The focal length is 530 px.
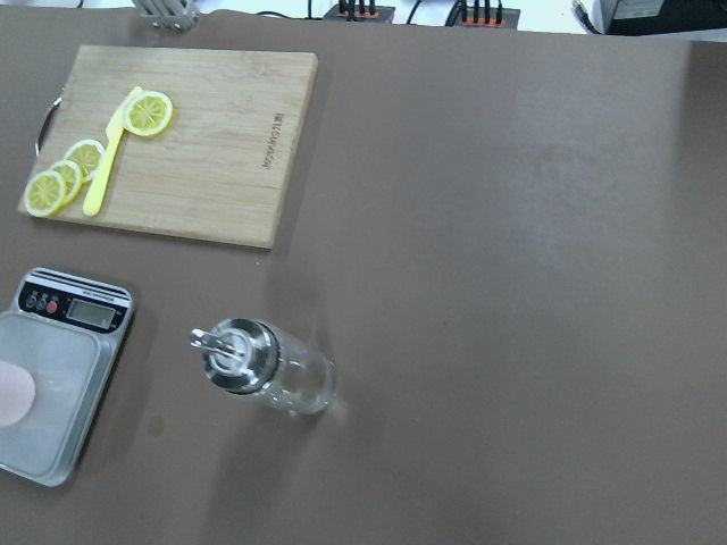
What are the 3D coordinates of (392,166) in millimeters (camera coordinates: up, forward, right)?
(113, 568, 30)

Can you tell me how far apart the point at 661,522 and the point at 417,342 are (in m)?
0.248

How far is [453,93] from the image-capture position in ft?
1.897

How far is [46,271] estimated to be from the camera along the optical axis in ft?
1.932

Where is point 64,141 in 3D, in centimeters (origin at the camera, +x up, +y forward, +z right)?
(16.0, 64.7, -37.1)

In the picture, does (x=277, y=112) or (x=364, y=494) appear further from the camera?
(x=277, y=112)

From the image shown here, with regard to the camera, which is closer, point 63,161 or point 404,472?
point 404,472

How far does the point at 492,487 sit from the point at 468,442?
0.042 meters

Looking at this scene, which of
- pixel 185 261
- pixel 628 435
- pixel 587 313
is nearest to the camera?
pixel 628 435

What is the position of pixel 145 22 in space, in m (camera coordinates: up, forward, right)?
(0.330, 0.695, -0.290)

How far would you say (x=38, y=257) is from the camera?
2.038 ft

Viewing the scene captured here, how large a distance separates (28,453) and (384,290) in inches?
15.06

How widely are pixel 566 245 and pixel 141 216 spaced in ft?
1.496

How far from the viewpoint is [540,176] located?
0.532 meters

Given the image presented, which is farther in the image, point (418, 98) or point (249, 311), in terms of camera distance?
point (418, 98)

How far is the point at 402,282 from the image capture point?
1.730 feet

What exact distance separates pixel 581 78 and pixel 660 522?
0.428m

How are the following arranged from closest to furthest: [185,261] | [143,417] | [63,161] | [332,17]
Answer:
[143,417] < [185,261] < [63,161] < [332,17]

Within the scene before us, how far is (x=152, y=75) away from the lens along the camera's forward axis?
0.650m

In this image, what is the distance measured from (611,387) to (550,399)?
5.3 cm

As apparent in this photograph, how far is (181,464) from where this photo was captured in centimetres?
51.5

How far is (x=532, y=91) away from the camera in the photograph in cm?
56.1

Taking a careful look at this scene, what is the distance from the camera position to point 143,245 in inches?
23.56
